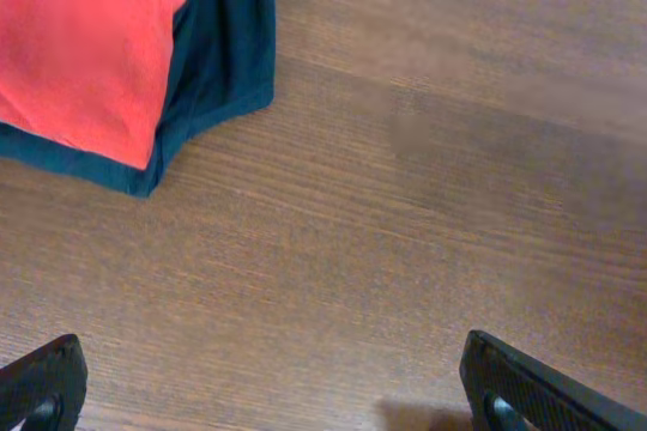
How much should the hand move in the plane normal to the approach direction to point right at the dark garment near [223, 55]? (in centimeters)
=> Left by 3.5 cm, up by 5.5 cm.
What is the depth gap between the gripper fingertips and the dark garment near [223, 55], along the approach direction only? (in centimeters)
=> ~20.2 cm.
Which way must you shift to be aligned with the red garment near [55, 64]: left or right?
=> Left.
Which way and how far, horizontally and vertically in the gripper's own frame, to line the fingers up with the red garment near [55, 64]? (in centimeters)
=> Left by 9.1 cm, up by 5.9 cm.
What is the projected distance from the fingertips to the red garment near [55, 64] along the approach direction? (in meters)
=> ~0.101 m.
